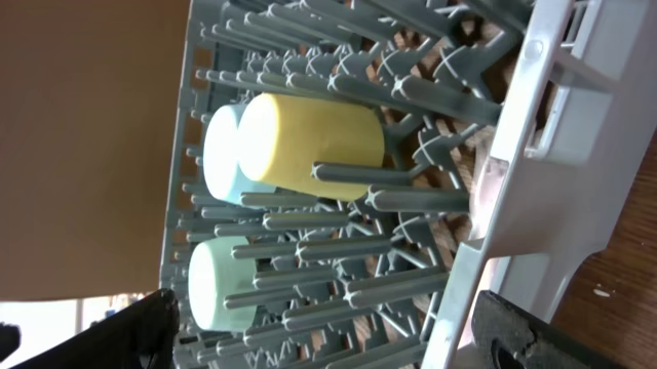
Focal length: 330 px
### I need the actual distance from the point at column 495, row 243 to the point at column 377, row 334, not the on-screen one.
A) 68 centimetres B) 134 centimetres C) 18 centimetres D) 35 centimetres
C) 18 centimetres

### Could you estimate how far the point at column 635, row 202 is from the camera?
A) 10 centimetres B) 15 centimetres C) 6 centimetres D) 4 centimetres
B) 15 centimetres

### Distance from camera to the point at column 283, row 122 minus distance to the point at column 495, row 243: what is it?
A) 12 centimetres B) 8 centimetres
B) 8 centimetres

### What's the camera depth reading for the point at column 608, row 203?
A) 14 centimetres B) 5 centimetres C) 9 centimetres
A) 14 centimetres

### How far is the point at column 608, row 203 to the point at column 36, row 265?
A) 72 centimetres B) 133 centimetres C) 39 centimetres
A) 72 centimetres

